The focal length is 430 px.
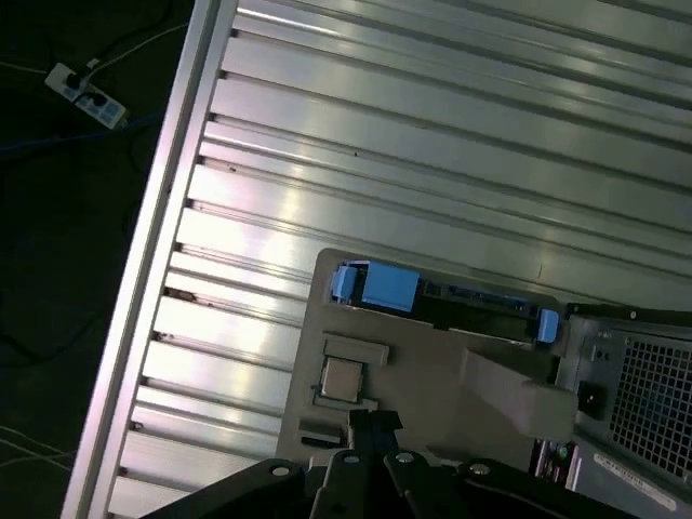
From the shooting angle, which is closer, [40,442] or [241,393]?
[241,393]

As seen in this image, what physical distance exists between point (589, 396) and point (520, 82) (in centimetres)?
28.0

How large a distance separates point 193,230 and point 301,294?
0.362ft

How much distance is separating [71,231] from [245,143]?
1.044 meters

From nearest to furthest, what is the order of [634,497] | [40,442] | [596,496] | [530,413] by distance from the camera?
[530,413] < [634,497] < [596,496] < [40,442]

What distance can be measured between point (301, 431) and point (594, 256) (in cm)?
30.2

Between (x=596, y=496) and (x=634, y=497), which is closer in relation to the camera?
(x=634, y=497)

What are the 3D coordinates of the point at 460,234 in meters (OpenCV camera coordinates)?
(0.104, -0.027, 0.384)

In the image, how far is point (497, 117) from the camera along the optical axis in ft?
1.280

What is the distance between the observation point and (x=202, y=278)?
0.377 meters

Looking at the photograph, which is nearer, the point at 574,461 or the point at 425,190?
the point at 574,461

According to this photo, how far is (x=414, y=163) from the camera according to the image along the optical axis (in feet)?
1.269

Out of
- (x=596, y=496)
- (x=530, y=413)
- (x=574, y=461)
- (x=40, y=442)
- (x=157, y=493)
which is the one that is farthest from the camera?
(x=40, y=442)

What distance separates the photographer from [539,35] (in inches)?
15.54

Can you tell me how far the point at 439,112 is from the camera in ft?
1.275

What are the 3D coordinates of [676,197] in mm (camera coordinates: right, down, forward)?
(307, -62, 392)

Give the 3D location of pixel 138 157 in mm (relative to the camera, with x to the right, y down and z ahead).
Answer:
(-578, -303, 1205)

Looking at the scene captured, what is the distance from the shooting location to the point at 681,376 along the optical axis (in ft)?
0.874

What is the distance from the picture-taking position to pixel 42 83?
1.198 metres

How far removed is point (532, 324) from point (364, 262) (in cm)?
9.4

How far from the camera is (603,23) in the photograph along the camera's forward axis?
0.397 meters

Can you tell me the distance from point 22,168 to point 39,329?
450mm

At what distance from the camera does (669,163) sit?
393mm
